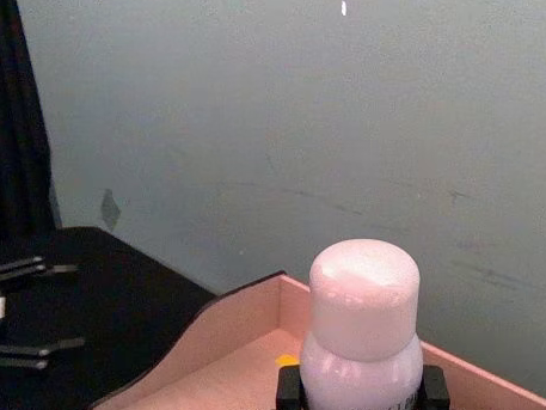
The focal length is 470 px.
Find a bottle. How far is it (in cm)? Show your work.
Pixel: (361, 361)
Edge pixels: (300, 363), (421, 357)
Size in the image = √((421 - 300)² + (363 - 357)²) = 121 px
Real size ≈ 3.8 cm
Distance = focal length · real size / size in the image = 470 · 3.8 / 121 = 14.8 cm
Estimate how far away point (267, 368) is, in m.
0.382
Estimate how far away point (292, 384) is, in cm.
14.9
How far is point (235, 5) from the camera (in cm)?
49.2
